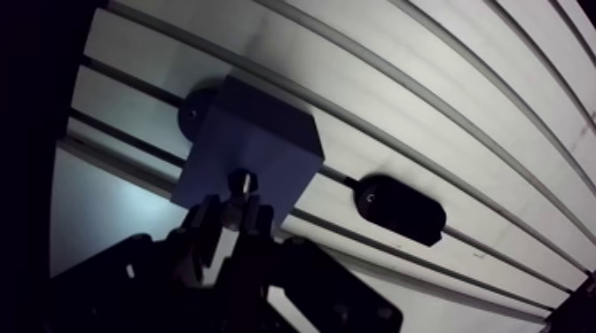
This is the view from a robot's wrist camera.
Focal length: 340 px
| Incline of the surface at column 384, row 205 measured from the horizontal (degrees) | 9 deg |
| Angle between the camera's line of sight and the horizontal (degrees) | 60 deg |
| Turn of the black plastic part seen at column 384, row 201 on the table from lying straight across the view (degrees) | 28 deg |
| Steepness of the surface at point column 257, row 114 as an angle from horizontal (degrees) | 90 deg |
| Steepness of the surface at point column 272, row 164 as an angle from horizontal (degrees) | 2 deg |
